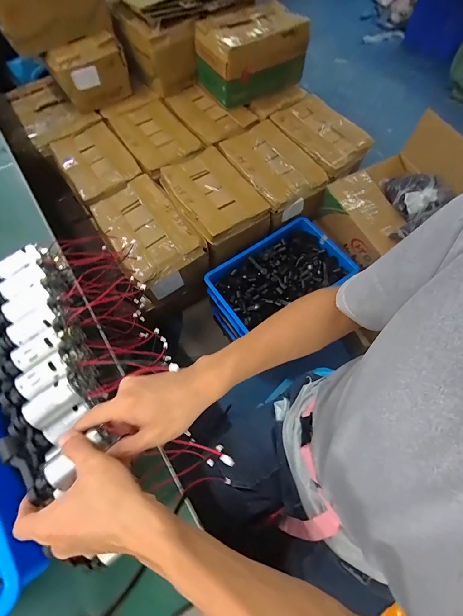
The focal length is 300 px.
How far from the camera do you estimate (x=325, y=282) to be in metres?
0.944

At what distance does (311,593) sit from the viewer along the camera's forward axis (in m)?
0.264

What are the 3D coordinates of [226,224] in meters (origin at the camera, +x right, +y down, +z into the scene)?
(-0.016, -0.260, 0.932)

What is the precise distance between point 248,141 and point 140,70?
1.900ft

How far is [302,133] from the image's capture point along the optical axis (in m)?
1.049

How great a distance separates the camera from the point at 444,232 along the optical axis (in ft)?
0.741

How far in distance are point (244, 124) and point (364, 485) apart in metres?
1.251

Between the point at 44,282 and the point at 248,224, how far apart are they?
0.649 m

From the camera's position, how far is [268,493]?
1.783 ft

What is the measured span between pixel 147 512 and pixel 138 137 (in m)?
1.187

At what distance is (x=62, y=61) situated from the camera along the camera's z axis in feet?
3.313

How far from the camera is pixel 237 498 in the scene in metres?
0.523

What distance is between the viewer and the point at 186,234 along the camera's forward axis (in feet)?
2.923

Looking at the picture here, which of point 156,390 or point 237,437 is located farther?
point 237,437

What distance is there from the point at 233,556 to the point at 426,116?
103.0 cm

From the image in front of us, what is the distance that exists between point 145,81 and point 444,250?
1.430 meters

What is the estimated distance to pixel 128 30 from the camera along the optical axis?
42.42 inches

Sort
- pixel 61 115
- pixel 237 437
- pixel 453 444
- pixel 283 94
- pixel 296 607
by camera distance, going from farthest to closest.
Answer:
pixel 61 115 → pixel 283 94 → pixel 237 437 → pixel 296 607 → pixel 453 444

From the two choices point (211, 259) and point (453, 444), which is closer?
point (453, 444)

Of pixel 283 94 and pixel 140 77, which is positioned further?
pixel 140 77

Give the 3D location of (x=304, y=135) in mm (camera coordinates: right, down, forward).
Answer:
(255, -604, 1050)

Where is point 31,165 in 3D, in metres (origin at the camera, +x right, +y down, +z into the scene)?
(-0.744, -0.529, 1.117)

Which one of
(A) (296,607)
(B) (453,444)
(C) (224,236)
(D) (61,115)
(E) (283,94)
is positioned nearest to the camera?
(B) (453,444)
